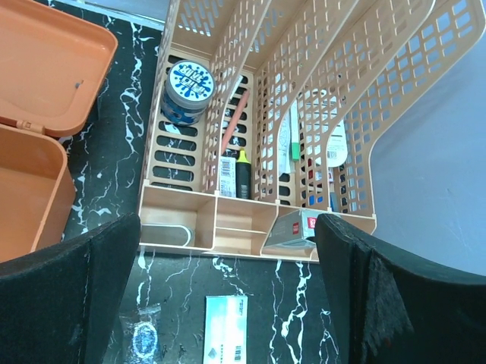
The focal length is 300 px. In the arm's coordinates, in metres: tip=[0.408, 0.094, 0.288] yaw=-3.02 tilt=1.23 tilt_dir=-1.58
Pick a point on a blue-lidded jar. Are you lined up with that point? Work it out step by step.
Blue-lidded jar: pixel (187, 91)
Where the gripper would land if lowered vertically: (162, 260)
Gap right in the image ≈ 0.007 m
Gap up in the image ≈ 0.207 m
Image right, in the arm's axes = (cos(yaw), sin(yaw)) = (cos(-3.02), sin(-3.02)) = (-0.993, -0.121)
Image up, in the arm's axes = (-sin(yaw), cos(yaw)) = (0.121, -0.993)
Move = gap right × image right + gap up × image up = 0.007 × (-0.993, -0.121) + 0.207 × (0.121, -0.993) = (0.018, -0.206) m
Goal = tip + move = (0.408, 0.094) + (0.018, -0.206) = (0.426, -0.112) m
Distance to move = √(0.018² + (-0.206)²) = 0.207 m
Lined up (within 0.02 m)? 0.207 ≥ 0.02, so no
